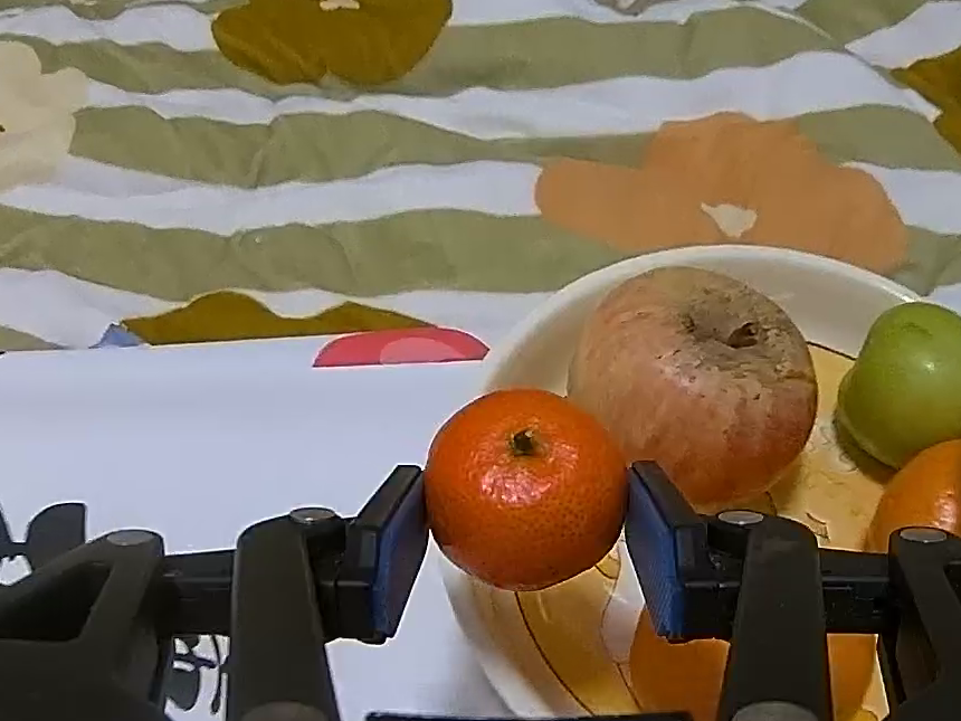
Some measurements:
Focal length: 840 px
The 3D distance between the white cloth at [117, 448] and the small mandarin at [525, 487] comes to 20.0 centimetres.
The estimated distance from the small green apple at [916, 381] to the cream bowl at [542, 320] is 12.0 centimetres.
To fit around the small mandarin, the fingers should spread 3.5 centimetres.
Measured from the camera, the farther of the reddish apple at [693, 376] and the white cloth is the white cloth.
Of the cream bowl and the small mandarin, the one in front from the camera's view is the small mandarin.
